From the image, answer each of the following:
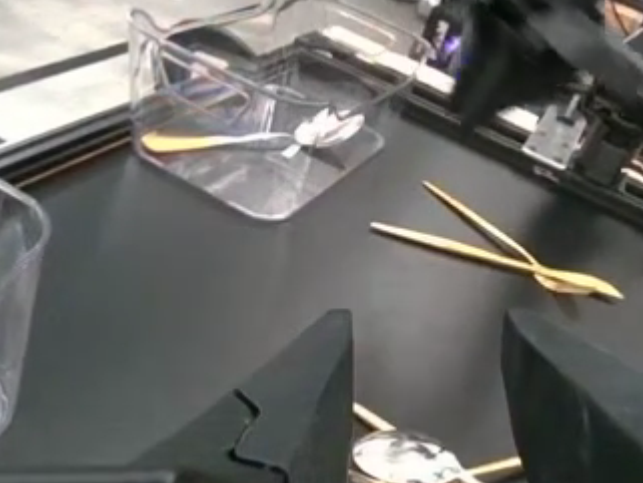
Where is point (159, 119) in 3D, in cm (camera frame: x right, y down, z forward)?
(-12.5, -9.5, 51.3)

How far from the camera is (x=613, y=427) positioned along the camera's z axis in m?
0.066

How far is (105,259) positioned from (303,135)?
0.581 ft

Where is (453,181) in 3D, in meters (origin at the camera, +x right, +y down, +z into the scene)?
(0.130, -0.059, 0.628)

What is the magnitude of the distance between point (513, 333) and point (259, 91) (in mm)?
380

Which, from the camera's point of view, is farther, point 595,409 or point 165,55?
point 165,55

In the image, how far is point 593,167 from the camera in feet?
2.179

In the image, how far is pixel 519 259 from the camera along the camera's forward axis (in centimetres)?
54.1

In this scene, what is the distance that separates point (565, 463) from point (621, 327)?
18.48 inches

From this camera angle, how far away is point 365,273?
47.6cm

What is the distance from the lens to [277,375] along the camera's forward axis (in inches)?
3.17

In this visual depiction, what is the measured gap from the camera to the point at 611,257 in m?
0.584

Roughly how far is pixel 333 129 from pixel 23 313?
0.311m

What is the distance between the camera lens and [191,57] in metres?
0.462

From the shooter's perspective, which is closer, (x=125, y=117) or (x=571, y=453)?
(x=571, y=453)

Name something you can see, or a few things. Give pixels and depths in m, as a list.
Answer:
- crossed gold sticks (539,271): 0.528 m
- spoon bowl (405,465): 0.331 m
- bin (257,131): 0.495 m

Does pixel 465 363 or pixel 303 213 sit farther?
pixel 303 213

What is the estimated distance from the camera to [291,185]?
0.533 m
